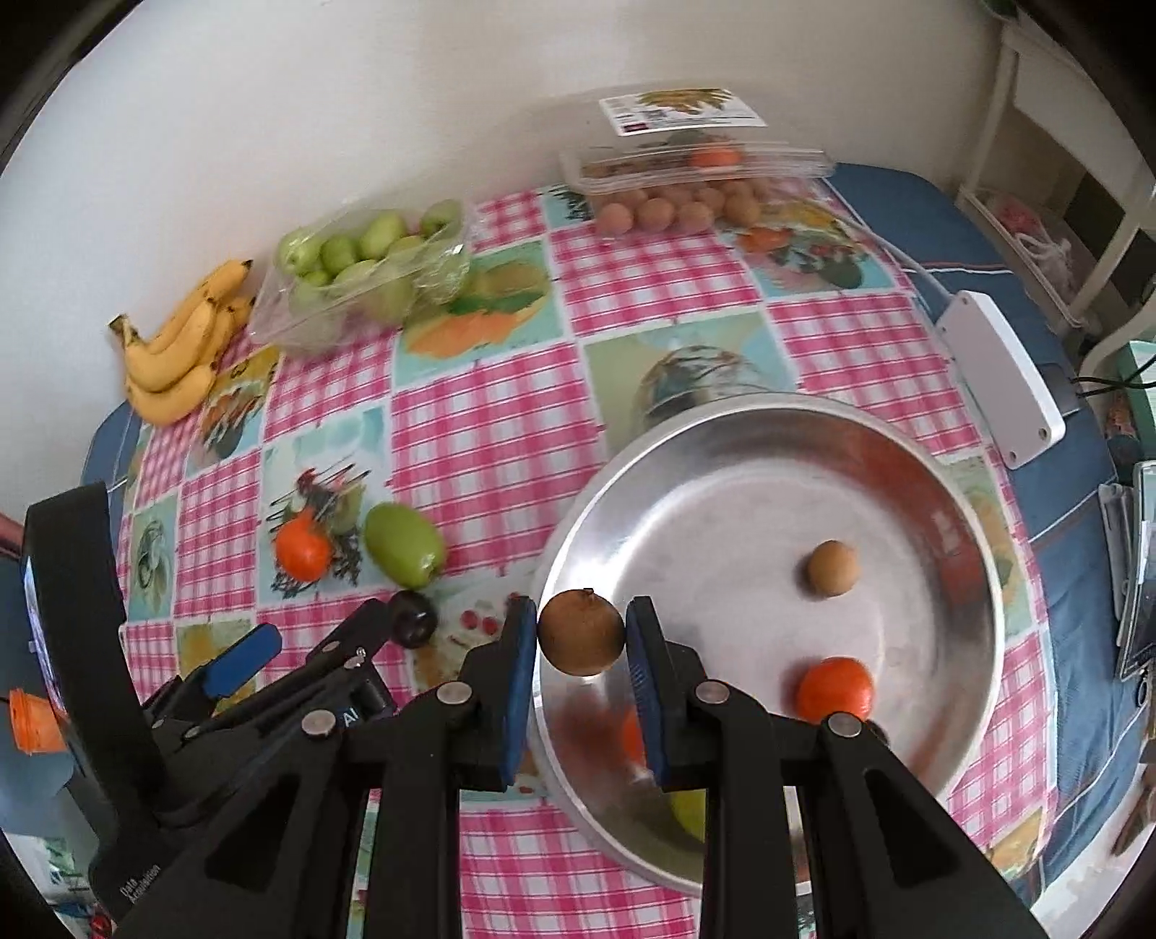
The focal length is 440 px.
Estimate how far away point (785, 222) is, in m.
0.28
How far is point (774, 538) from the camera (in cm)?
20.5
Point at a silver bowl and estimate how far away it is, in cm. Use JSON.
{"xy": [933, 477], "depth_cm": 16.8}
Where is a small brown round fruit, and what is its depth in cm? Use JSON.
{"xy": [580, 633], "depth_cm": 11.9}
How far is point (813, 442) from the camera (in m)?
0.20
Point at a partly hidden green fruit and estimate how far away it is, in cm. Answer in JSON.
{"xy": [687, 810], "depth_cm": 14.5}
